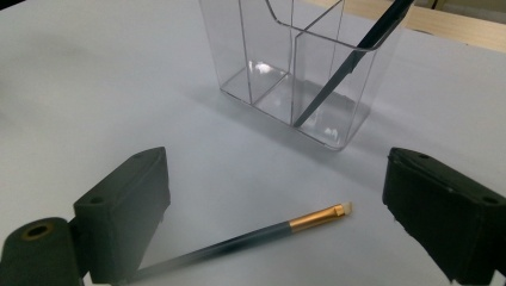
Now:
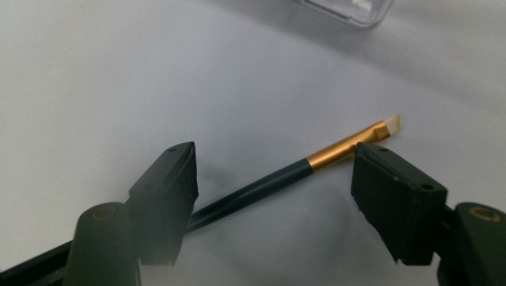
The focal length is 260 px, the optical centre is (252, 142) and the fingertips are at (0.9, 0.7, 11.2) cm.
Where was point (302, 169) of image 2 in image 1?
[282, 228]
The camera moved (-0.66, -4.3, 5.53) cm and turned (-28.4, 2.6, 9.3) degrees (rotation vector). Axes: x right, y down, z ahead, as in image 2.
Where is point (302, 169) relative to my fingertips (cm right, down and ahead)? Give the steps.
In image 1: (282, 228)
Lens distortion: small
Corrected for the turn = (282, 228) rotated by (28.4, -2.6, -9.3) degrees = (272, 91)
Parallax in y = 91 - 169 = -78 px
Pixels from centre = 91 - 142 = -51 px
Depth = (focal length * move down - pixels from centre * move ahead) / parallax = (260 * (-4.3) - (-51) * 5.53) / (-78) = (-1118 - (-282.03)) / (-78) = -835.97 / (-78) = 10.7 cm
Right of the camera = (x - centre x) * depth / focal length = (302 - 252) * 10.7 / 260 = 2.1 cm
Down from the camera = (y - centre y) * depth / focal length = (169 - 142) * 10.7 / 260 = 1.1 cm
Offset = (right, down, depth) - fingertips = (2.1, 1.1, 10.7) - (0.9, 0.7, 11.2) = (1.2, 0.4, -0.5) cm
Between the fingers? yes
